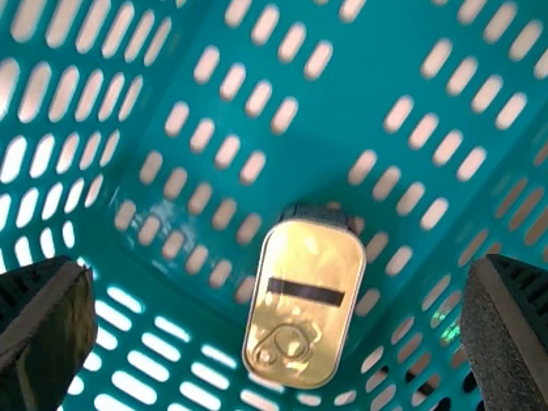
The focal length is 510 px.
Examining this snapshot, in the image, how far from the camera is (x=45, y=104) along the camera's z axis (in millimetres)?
222

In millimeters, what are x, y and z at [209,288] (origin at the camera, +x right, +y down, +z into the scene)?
(-42, 55, 340)

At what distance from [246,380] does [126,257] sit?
110 millimetres

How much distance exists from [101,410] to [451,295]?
18.8 centimetres

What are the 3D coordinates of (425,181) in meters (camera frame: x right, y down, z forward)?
(0.092, -0.015, 0.303)

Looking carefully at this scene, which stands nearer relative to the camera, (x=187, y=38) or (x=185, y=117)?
(x=187, y=38)

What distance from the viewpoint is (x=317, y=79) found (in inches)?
11.70

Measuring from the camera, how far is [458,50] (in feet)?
0.93

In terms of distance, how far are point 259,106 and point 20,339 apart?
235mm

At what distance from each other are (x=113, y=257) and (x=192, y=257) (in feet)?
0.16

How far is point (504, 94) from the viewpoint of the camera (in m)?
0.28

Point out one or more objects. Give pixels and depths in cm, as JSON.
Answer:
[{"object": "gold tin", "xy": [305, 300], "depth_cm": 28.0}]

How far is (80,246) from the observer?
1.039 feet

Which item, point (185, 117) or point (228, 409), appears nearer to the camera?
point (228, 409)

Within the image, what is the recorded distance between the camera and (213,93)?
30.8 centimetres

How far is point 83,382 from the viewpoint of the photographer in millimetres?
257

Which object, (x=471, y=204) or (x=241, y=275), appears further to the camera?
(x=241, y=275)

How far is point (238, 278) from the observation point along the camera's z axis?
33.6 centimetres
